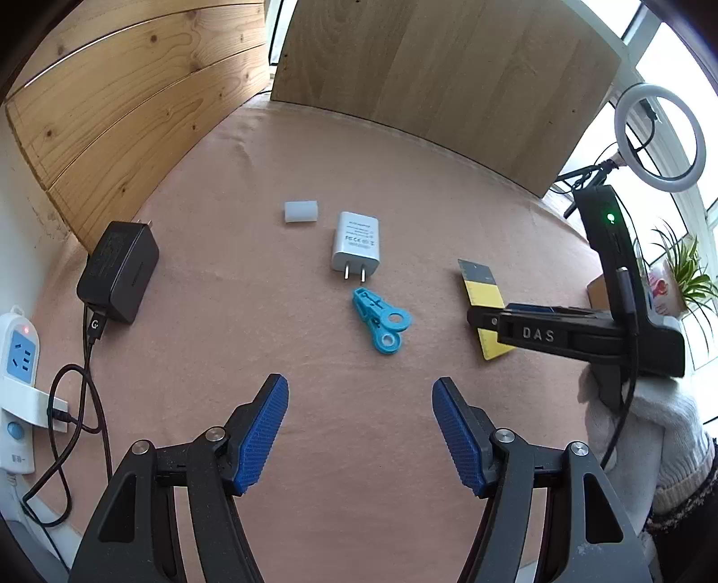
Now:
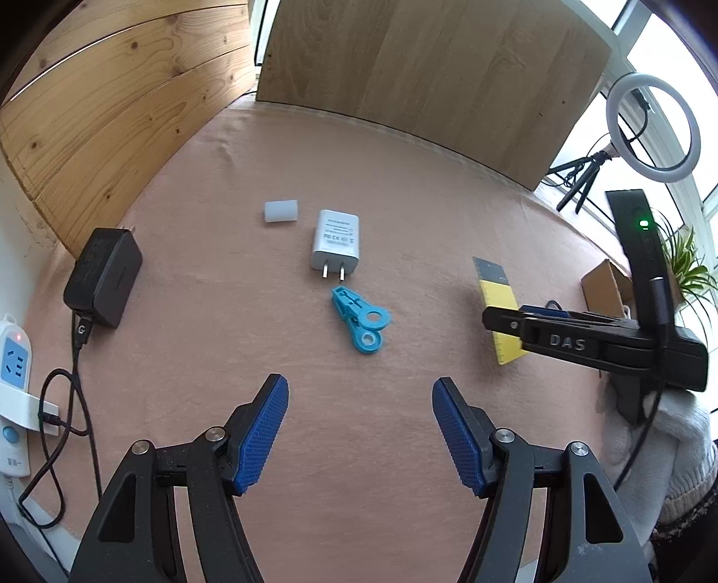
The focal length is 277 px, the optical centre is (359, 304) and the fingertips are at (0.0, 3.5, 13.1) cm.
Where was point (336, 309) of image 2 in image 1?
[356, 310]
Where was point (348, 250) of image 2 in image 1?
[369, 252]
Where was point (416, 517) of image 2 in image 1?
[430, 514]
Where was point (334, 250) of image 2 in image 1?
[355, 251]
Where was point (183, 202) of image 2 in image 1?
[200, 199]
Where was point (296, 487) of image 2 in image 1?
[316, 485]
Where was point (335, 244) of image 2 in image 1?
[356, 246]
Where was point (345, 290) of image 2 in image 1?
[366, 292]
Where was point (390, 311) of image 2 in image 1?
[410, 313]
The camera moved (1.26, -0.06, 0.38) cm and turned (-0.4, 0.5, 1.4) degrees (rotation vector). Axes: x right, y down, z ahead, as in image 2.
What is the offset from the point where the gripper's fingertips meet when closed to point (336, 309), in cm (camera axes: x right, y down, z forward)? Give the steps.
Same point in image 1: (356, 310)
Lens distortion: small
Corrected for the turn = (356, 310) rotated by (0.4, -0.5, -1.4) degrees = (354, 308)
Shift in x = 354 - 336 = 18 px
Pixels from centre = 354 - 359 = -5 px
Depth = (focal length * move right - pixels from centre * move ahead) / shift = (277 * 1.26 - (-5) * 0.38) / 18 = (349.02 - (-1.9)) / 18 = 350.92 / 18 = 19.5 cm
Right of the camera = (x - centre x) * depth / focal length = (336 - 359) * 19.5 / 277 = -1.6 cm
Down from the camera = (y - centre y) * depth / focal length = (309 - 304) * 19.5 / 277 = 0.4 cm
Offset = (right, down, depth) - fingertips = (-1.6, 0.4, 19.5) - (0.0, 3.5, 13.1) = (-1.6, -3.1, 6.4) cm
Is that point where the fingertips would close? no
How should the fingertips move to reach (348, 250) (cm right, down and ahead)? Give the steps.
Same point in image 1: (369, 252)
Lens distortion: small
Corrected for the turn = (369, 252) rotated by (0.4, -0.5, -1.4) degrees = (365, 250)
Shift in x = 365 - 348 = 17 px
Pixels from centre = 365 - 359 = 6 px
Depth = (focal length * move right - pixels from centre * move ahead) / shift = (277 * 1.26 - 6 * 0.38) / 17 = (349.02 - 2.28) / 17 = 346.74 / 17 = 20.4 cm
Right of the camera = (x - centre x) * depth / focal length = (348 - 359) * 20.4 / 277 = -0.8 cm
Down from the camera = (y - centre y) * depth / focal length = (250 - 304) * 20.4 / 277 = -4.0 cm
Offset = (right, down, depth) - fingertips = (-0.8, -4.0, 20.4) - (0.0, 3.5, 13.1) = (-0.8, -7.5, 7.3) cm
Is that point where the fingertips would close? no
